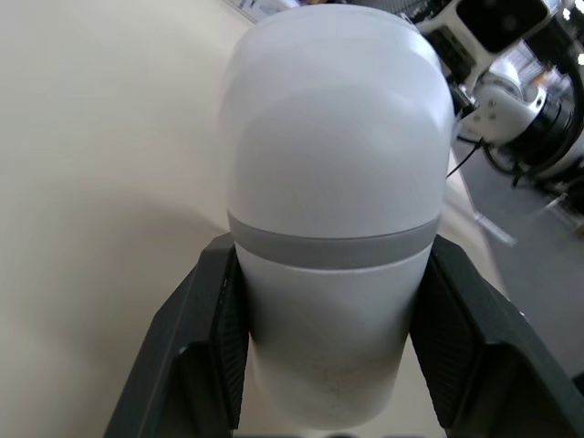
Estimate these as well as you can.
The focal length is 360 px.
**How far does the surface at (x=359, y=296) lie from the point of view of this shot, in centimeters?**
approx. 6.6 cm

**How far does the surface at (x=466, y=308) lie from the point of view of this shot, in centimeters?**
approx. 6.2 cm

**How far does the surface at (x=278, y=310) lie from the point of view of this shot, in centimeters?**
approx. 7.1 cm

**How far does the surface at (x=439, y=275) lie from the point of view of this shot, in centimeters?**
approx. 7.0 cm

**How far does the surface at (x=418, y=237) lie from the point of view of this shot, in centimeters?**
approx. 6.6 cm

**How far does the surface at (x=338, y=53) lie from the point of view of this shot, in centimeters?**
approx. 6.2 cm

